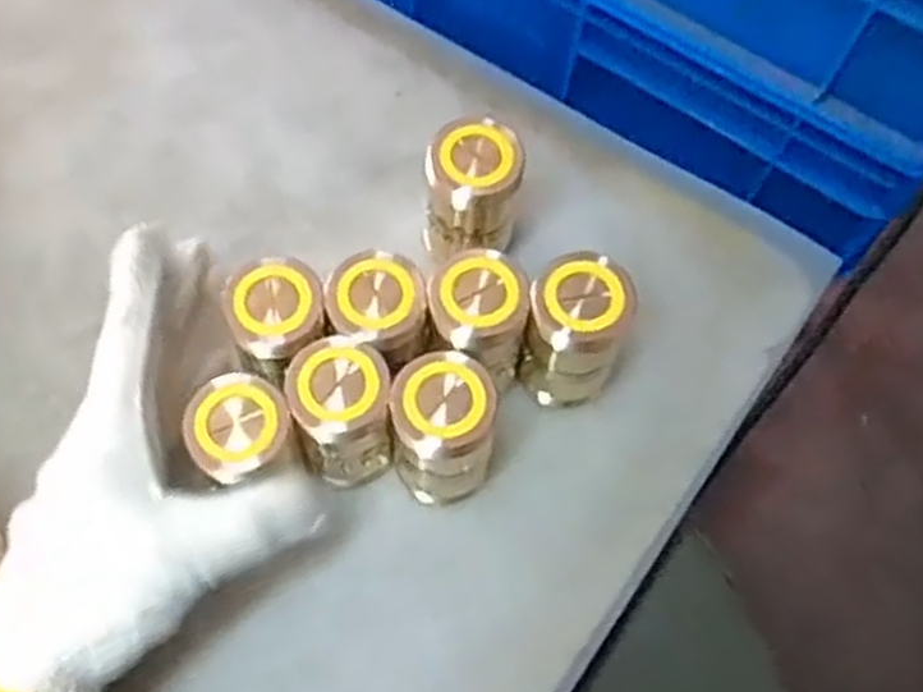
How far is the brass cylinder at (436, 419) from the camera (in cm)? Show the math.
Opposite edges: (443, 350), (443, 505)
Real size ~ 6.3 cm
Apparent size = 505 - 350 = 155 px
Focal length ~ 980 px
Depth = focal length * real size / apparent size = 980 * 6.3 / 155 = 39.8 cm
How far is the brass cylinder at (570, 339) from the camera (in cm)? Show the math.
Opposite edges: (579, 252), (579, 405)
Real size ~ 6.5 cm
Apparent size = 405 - 252 = 153 px
Depth = focal length * real size / apparent size = 980 * 6.5 / 153 = 41.6 cm
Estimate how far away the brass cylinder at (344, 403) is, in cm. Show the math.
Opposite edges: (337, 336), (338, 488)
Real size ~ 6.2 cm
Apparent size = sqrt((338 - 337)**2 + (488 - 336)**2) = 152 px
Depth = focal length * real size / apparent size = 980 * 6.2 / 152 = 40.0 cm
